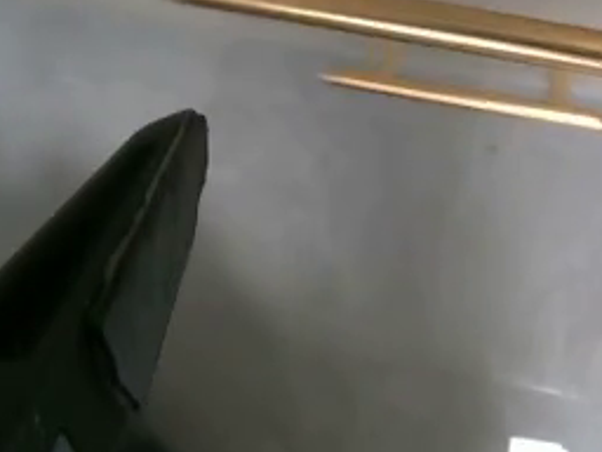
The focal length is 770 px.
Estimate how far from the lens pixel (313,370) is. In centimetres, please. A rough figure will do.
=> 64 cm
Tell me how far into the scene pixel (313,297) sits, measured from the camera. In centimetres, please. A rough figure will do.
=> 62 cm
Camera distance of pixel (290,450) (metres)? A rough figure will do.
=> 0.66 m
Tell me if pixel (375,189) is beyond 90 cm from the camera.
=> No
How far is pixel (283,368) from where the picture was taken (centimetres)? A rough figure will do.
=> 65 cm
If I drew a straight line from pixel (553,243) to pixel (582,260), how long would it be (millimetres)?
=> 25 mm
